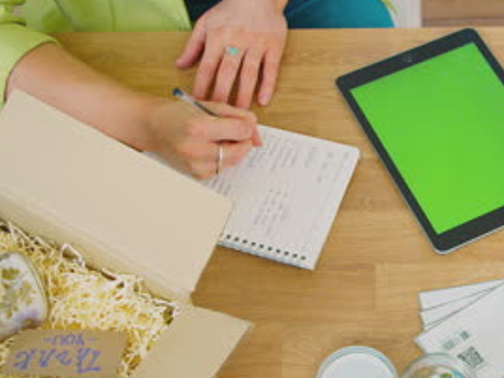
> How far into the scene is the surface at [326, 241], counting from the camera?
1.27 m
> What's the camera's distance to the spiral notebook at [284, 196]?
1.30 m
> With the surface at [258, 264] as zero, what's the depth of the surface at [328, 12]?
0.35 m
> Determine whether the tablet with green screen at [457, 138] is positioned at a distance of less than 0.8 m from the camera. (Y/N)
N
